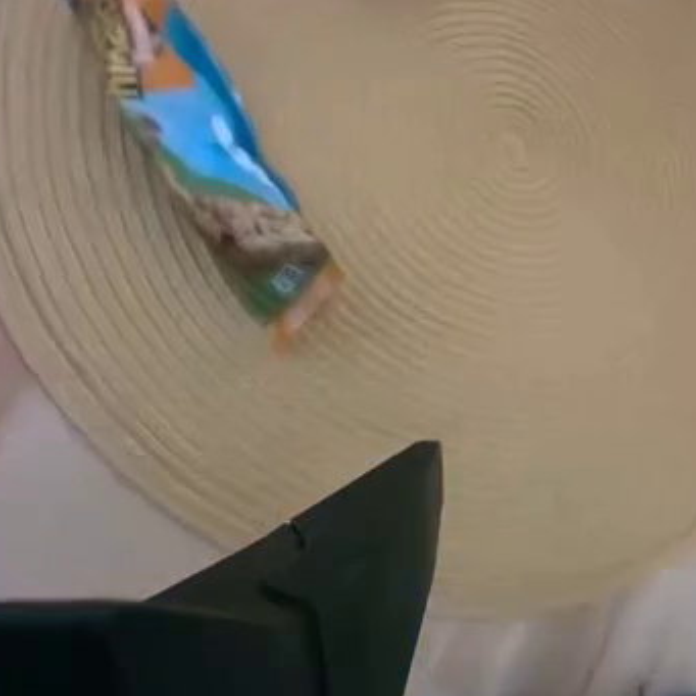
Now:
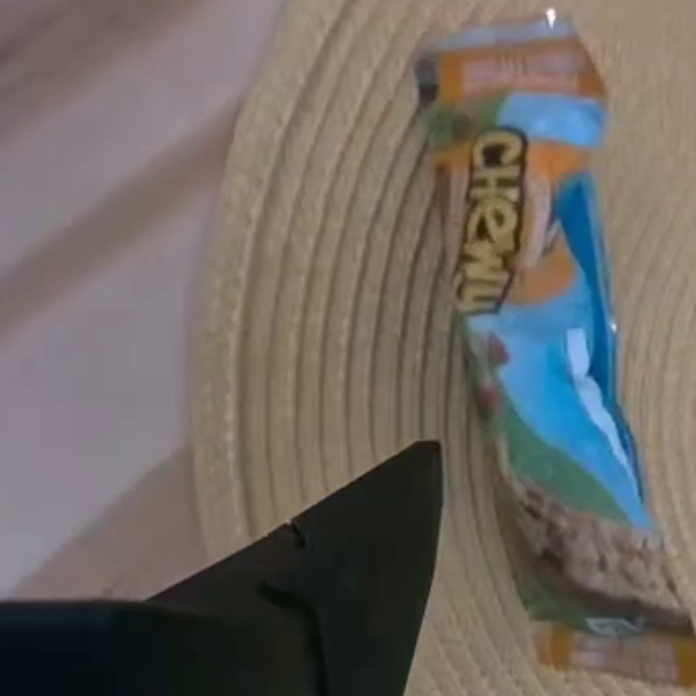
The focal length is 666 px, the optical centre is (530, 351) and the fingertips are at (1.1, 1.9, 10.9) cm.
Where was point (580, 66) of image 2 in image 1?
out of view
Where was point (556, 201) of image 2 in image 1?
[150, 20]
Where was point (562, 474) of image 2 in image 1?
[223, 189]
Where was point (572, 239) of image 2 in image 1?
[178, 48]
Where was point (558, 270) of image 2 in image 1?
[176, 69]
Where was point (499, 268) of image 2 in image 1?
[126, 63]
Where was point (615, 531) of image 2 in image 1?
[261, 208]
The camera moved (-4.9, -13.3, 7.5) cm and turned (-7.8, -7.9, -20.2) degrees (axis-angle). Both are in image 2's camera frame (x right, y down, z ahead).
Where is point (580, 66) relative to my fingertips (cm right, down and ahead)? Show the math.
In image 1: out of view, so can't triangulate
Depth ≈ 13.3 cm
Right of the camera = (x - centre x) * depth / focal length = (580 - 530) * 13.3 / 666 = 1.0 cm
Down from the camera = (y - centre y) * depth / focal length = (66 - 351) * 13.3 / 666 = -5.7 cm
From the fingertips = (right, down, depth) - fingertips = (1.0, -5.7, 13.3) - (1.1, 1.9, 10.9) = (-0.1, -7.6, 2.4) cm
Between the fingers? no
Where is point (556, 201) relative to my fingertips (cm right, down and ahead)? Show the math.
In image 1: (150, 20)
Lens distortion: small
With the camera's turn undone = (150, 20) rotated by (7.8, 7.9, 20.2) degrees = (388, -181)
Shift in y = -181 - 201 = -382 px
Pixels from centre = -181 - 351 = -532 px
Depth = (focal length * move down - pixels from centre * move ahead) / shift = (666 * (-13.3) - (-532) * 7.5) / (-382) = (-8857.8 - (-3990)) / (-382) = -4867.8 / (-382) = 12.7 cm
Right of the camera = (x - centre x) * depth / focal length = (556 - 530) * 12.7 / 666 = 0.5 cm
Down from the camera = (y - centre y) * depth / focal length = (201 - 351) * 12.7 / 666 = -2.9 cm
From the fingertips = (right, down, depth) - fingertips = (0.5, -2.9, 12.7) - (1.1, 1.9, 10.9) = (-0.6, -4.8, 1.8) cm
Between the fingers? no
